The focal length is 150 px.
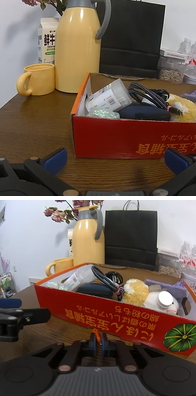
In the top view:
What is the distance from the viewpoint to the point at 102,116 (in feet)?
0.649

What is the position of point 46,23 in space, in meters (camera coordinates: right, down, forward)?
(-0.178, -0.251, 0.455)

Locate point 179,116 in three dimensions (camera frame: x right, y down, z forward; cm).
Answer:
(14.7, 3.2, 24.6)

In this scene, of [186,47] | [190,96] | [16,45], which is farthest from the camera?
[16,45]

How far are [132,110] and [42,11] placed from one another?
2.038 ft

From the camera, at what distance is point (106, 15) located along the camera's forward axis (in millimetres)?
360

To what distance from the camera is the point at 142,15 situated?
481 mm

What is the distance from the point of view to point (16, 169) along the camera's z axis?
0.081 meters

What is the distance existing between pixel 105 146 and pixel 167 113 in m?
0.119

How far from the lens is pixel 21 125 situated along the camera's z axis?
0.280 metres

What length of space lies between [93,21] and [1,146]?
36.8 centimetres

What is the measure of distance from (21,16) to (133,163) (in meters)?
0.751

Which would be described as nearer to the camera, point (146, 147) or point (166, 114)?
point (146, 147)

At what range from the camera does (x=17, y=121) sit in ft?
0.959

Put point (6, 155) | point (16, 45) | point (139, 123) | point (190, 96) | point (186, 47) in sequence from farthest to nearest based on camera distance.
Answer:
1. point (16, 45)
2. point (186, 47)
3. point (190, 96)
4. point (6, 155)
5. point (139, 123)

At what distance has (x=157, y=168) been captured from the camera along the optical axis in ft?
0.621

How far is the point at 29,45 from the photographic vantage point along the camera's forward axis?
0.644 meters

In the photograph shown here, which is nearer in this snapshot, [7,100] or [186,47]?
[186,47]

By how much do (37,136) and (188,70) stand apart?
649 mm

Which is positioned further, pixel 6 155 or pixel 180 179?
pixel 6 155

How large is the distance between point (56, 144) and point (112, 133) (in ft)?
0.340

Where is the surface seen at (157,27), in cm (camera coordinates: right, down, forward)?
(20.7, -26.3, 48.5)

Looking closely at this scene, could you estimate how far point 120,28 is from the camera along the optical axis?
0.511 metres
